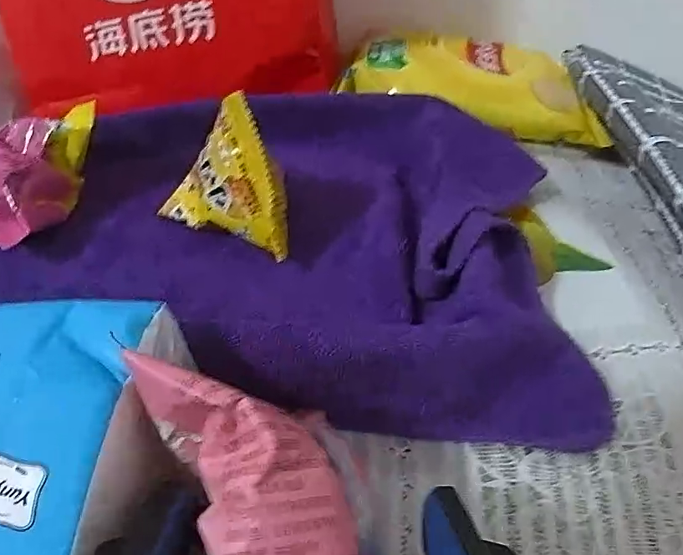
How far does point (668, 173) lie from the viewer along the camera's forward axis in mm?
219

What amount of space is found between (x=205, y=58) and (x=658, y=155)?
10.62 inches

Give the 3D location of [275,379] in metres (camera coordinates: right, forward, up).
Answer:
(-0.019, 0.148, -0.030)

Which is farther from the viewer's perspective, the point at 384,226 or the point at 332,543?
the point at 384,226

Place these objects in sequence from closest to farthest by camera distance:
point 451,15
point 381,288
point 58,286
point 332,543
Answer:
point 332,543, point 381,288, point 58,286, point 451,15

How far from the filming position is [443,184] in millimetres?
220

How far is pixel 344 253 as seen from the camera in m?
0.217

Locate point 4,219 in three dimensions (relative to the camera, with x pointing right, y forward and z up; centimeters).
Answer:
(-17.7, 23.2, 3.8)

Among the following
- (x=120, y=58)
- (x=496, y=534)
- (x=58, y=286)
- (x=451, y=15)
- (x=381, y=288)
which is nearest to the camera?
(x=496, y=534)

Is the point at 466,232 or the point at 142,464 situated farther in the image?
the point at 466,232

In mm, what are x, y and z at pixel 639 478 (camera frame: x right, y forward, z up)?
(99, 138, -60)

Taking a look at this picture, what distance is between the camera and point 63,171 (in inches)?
9.96

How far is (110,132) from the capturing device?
0.316m

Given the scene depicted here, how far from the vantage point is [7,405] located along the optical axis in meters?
0.098

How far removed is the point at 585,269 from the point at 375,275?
0.326ft

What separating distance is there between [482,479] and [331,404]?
5.2 centimetres

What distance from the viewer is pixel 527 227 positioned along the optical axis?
241 millimetres

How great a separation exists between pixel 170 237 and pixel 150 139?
111 millimetres

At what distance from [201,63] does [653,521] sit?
1.099 ft

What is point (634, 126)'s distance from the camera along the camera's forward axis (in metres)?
0.248

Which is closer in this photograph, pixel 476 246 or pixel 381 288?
pixel 476 246

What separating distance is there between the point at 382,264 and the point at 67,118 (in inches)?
7.48

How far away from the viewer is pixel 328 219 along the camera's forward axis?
242mm
